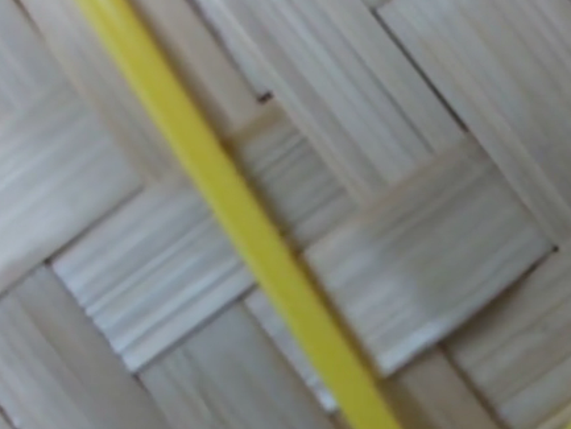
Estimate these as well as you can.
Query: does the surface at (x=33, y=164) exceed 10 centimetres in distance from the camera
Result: Yes.
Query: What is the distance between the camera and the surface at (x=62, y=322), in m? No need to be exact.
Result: 0.12 metres.
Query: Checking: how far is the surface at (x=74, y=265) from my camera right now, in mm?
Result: 118 millimetres.
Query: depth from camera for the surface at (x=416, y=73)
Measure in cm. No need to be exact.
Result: 11 centimetres.
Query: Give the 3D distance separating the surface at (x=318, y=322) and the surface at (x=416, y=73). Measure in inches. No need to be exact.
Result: 1 inch.
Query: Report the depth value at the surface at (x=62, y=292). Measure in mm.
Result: 118 millimetres.
